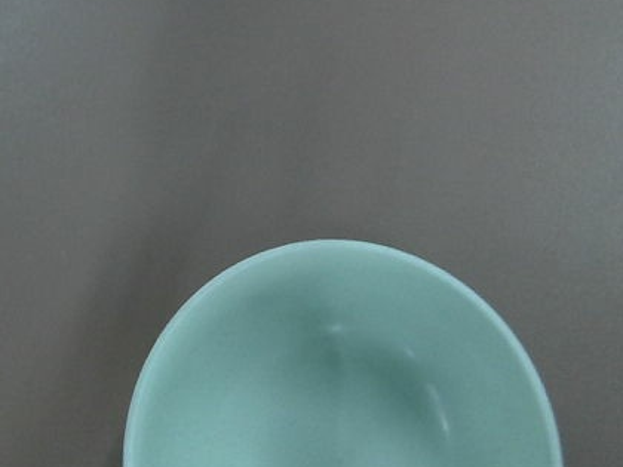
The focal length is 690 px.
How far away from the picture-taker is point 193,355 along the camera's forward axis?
0.247 metres

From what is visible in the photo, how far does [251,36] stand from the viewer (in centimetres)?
34.7

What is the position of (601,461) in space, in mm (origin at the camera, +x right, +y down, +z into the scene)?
(103, 81, 261)

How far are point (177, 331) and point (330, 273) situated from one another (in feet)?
0.190

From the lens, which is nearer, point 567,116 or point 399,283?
point 399,283

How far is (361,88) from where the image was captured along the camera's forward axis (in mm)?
329

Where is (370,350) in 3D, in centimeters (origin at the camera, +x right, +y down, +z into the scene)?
(2.2, 4.5, 27.2)

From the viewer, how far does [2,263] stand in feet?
1.035

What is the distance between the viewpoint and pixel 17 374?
0.295 meters

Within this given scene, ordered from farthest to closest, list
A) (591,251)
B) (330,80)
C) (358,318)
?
(330,80) → (591,251) → (358,318)

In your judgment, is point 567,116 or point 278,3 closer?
point 567,116

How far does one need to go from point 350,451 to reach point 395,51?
0.186 m

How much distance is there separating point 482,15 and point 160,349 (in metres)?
0.223

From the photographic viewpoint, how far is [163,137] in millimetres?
331

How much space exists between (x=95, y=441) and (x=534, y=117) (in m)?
0.235

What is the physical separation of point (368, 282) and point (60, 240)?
15.5cm

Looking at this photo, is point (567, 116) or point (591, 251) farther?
point (567, 116)

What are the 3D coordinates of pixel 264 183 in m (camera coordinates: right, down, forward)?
(-0.022, -0.023, 0.316)

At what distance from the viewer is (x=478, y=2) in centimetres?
33.9

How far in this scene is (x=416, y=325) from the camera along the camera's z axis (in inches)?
9.96

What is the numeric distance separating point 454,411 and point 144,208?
162 mm

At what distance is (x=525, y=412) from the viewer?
22.3cm

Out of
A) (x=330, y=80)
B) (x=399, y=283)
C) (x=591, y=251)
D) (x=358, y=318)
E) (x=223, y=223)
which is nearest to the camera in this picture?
(x=399, y=283)
